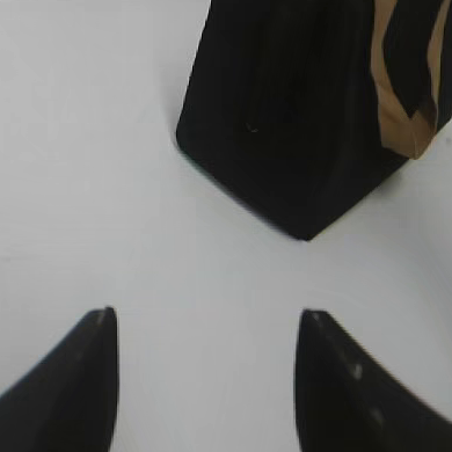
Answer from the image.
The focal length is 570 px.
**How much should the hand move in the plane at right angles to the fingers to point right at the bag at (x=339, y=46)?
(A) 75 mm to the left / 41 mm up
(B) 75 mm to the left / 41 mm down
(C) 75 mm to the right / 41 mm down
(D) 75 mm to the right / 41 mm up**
D

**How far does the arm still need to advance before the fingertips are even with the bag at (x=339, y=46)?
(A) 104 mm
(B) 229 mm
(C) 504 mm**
B

